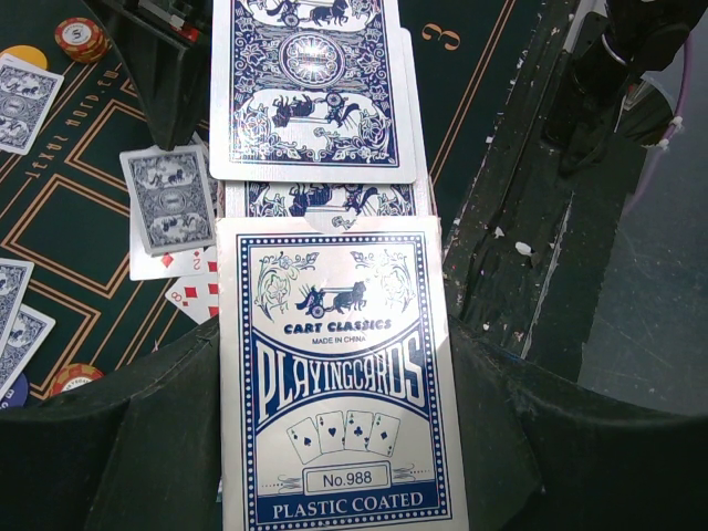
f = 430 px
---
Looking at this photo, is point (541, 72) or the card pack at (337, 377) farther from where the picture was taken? point (541, 72)
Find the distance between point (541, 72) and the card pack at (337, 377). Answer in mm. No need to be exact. 509 mm
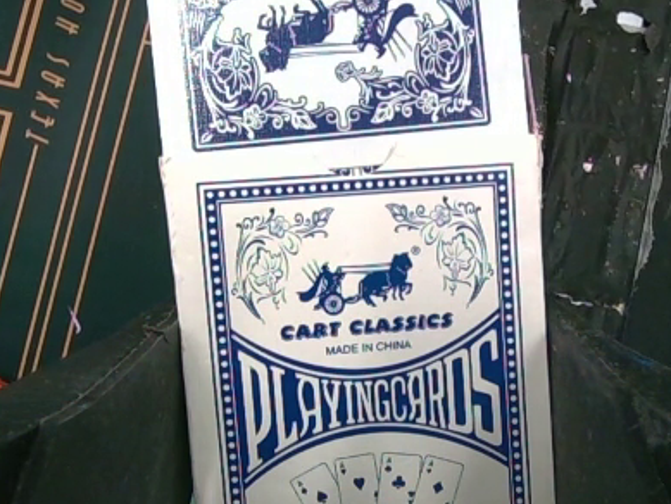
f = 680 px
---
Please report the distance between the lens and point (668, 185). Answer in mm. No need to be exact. 378 mm
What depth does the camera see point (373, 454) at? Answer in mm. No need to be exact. 118 mm
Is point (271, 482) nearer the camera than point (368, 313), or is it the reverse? point (271, 482)
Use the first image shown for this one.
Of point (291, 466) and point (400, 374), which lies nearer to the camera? point (291, 466)
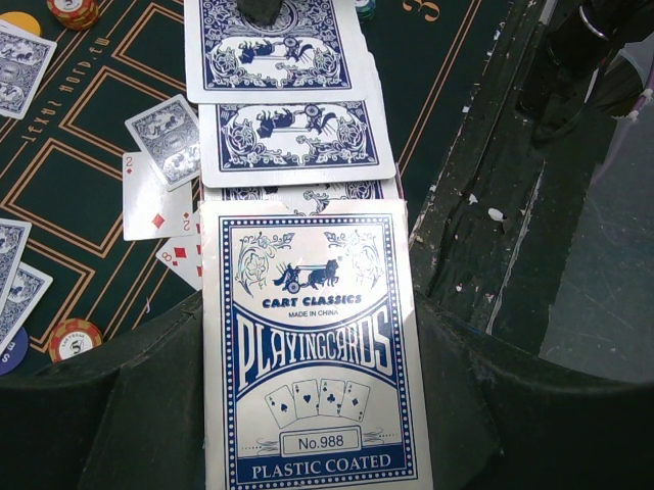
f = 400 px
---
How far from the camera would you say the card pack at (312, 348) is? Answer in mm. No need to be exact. 116 mm
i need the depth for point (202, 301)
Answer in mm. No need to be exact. 118 mm
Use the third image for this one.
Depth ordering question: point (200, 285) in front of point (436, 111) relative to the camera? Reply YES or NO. YES
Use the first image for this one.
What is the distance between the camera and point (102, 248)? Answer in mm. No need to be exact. 379 mm
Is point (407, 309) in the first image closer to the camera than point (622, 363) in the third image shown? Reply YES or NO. YES
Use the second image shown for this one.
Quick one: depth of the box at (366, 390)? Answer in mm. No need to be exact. 118 mm
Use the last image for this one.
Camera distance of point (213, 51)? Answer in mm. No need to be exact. 143 mm
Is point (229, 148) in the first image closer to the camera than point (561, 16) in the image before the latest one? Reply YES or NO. YES
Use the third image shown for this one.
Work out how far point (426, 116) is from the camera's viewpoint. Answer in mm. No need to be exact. 432 mm
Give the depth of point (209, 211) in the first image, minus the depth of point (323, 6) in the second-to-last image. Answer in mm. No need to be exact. 277 mm
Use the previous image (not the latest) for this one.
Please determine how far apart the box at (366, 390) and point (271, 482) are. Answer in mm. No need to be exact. 52 mm
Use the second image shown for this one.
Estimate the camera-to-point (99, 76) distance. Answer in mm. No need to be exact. 362 mm
